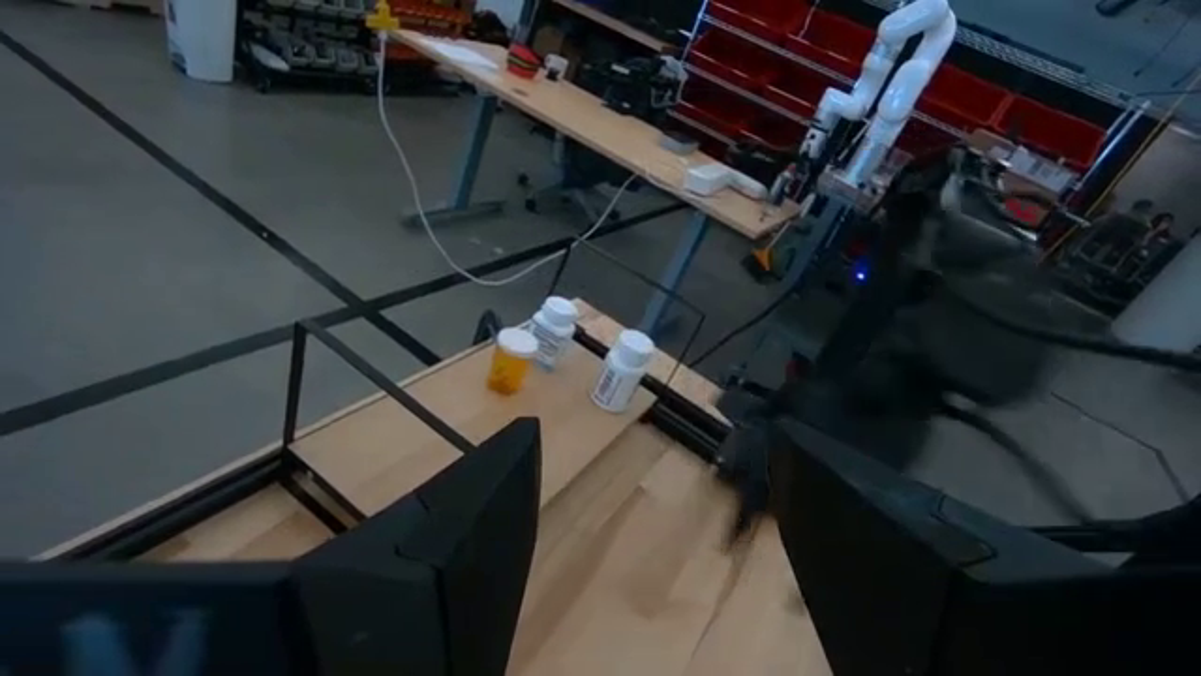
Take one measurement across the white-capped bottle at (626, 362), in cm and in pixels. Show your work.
True size ≈ 9.9 cm
Edges: (604, 408), (640, 334)
Apparent size = √((640 - 604)² + (408 - 334)²) = 82 px
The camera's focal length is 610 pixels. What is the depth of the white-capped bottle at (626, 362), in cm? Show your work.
Depth = focal length · true size / apparent size = 610 · 9.9 / 82 = 73.6 cm
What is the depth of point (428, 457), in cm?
57.5
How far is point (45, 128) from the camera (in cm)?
243.7
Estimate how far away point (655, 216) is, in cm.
423.1
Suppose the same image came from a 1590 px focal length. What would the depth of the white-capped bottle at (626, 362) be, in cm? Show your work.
Depth = focal length · true size / apparent size = 1590 · 9.9 / 82 = 192.0 cm
